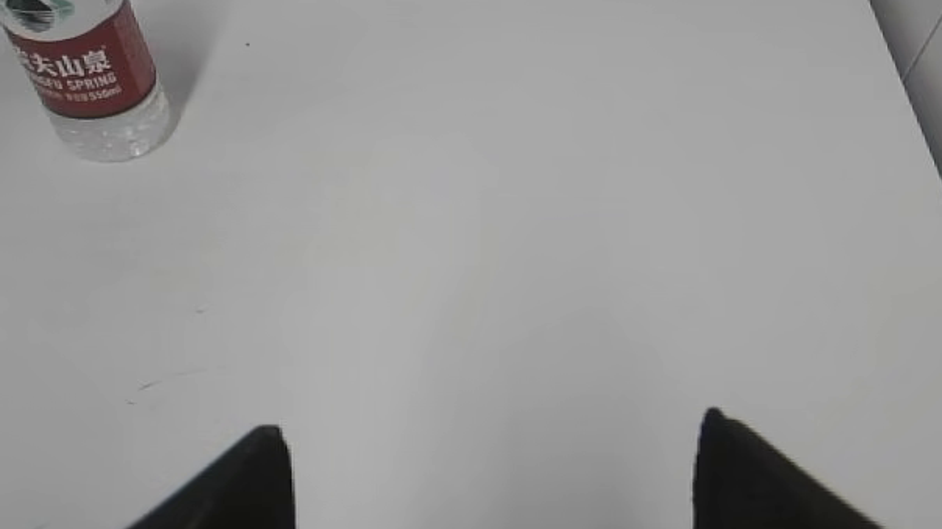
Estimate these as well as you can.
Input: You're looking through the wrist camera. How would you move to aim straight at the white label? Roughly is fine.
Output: left by 7 in and up by 2 in
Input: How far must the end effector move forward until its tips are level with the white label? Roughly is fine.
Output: 11 in
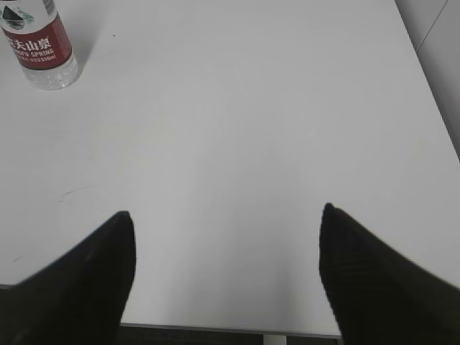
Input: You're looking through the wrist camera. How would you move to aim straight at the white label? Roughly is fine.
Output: left by 7 in and up by 2 in
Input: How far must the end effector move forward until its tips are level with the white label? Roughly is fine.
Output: 11 in
